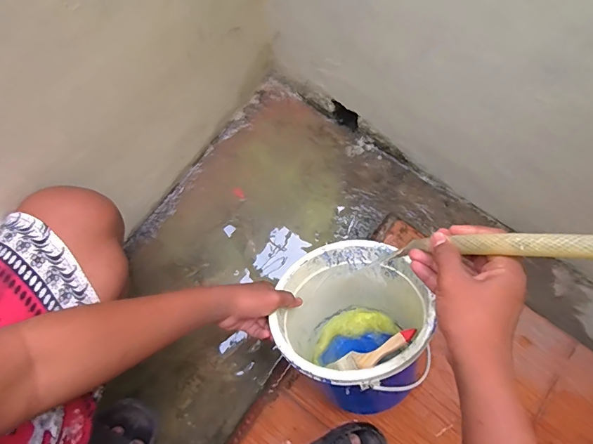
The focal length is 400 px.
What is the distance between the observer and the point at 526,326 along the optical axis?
772 mm

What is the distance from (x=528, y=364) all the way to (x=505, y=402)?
1.874 ft

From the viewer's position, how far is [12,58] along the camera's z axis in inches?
15.04

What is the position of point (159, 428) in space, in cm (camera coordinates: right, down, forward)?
(-25.2, 37.8, 73.4)

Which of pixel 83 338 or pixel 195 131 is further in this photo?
pixel 195 131

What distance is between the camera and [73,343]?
367 mm

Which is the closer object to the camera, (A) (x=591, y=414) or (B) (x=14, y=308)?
(B) (x=14, y=308)

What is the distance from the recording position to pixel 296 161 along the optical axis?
868mm

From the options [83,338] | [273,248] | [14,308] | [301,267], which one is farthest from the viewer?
[273,248]

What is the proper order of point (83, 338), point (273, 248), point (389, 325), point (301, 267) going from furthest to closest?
1. point (273, 248)
2. point (389, 325)
3. point (301, 267)
4. point (83, 338)

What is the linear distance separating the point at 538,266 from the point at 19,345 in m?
0.791

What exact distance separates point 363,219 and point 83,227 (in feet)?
1.702

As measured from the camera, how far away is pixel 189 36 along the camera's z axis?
22.65 inches

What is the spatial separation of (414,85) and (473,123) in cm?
11.3

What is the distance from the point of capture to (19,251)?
43.9 centimetres

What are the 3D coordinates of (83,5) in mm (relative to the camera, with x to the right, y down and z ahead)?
(-214, -218, 403)

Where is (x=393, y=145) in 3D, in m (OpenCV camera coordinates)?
(0.201, -0.159, 0.834)

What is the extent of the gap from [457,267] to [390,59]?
1.337 ft

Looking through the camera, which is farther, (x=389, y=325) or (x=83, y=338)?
(x=389, y=325)

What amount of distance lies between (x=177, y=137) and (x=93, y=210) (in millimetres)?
262

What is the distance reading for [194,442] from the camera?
72.9 cm

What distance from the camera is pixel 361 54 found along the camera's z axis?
662mm

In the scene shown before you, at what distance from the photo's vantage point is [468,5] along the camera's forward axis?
47.7 centimetres
